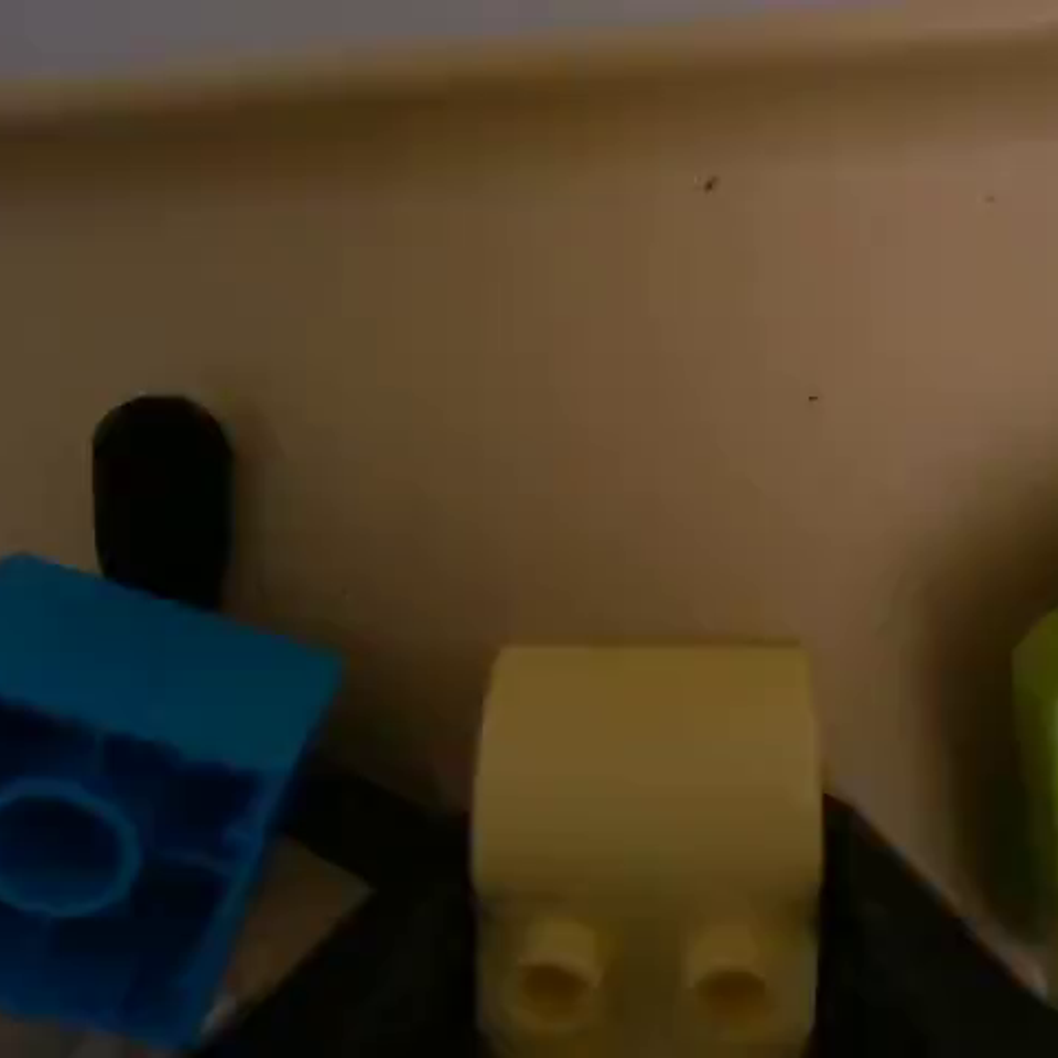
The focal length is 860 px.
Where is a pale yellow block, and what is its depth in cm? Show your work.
Position in the image: (646, 799)
Edges: (474, 853), (821, 853)
Size in the image = 821 - 474 = 347 px
Actual size ~ 3.1 cm
Distance from the camera = focal length * actual size / size in the image = 860 * 3.1 / 347 = 7.7 cm
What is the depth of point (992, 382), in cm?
8.2
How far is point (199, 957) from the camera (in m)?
0.077
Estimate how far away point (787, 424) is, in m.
0.084
